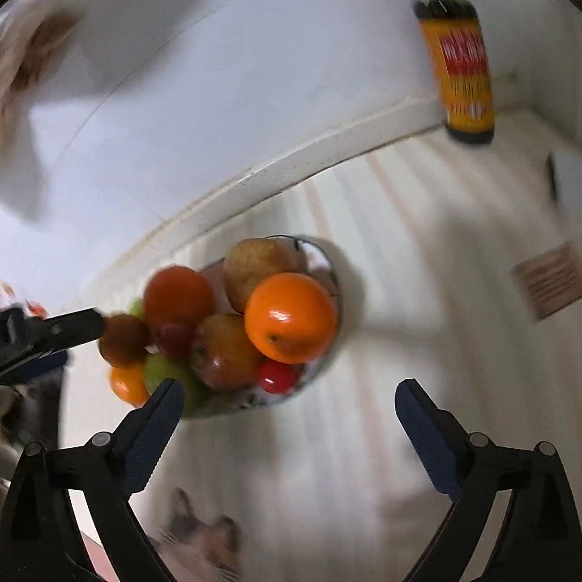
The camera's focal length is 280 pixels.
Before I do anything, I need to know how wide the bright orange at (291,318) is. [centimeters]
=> 6.0
